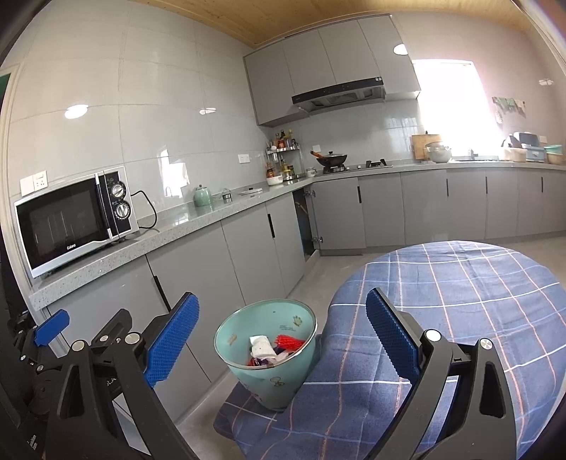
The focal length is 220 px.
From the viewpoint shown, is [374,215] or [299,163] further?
[299,163]

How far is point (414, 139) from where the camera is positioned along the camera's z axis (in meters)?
1.768

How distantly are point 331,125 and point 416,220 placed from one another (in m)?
1.367

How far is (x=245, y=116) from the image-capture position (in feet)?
6.655

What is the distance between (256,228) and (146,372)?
3.664 feet

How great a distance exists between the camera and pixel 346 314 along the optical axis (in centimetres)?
37.9

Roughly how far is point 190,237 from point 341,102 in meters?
2.133

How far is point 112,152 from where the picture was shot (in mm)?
910

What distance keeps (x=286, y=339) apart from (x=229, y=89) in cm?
218.2

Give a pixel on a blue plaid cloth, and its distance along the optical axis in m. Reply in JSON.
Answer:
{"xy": [460, 301], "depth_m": 0.305}

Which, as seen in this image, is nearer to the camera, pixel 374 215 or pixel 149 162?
pixel 149 162

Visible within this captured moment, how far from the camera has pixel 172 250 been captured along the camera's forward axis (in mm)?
704

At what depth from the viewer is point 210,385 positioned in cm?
77.8

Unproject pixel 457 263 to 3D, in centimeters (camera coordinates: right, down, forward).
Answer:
(45.7, 8.0, 42.0)

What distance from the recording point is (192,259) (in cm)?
78.8

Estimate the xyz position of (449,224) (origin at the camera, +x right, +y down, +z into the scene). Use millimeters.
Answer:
(1470, -68, 1486)

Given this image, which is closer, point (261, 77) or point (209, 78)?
point (209, 78)

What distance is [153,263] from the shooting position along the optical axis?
63.3 cm
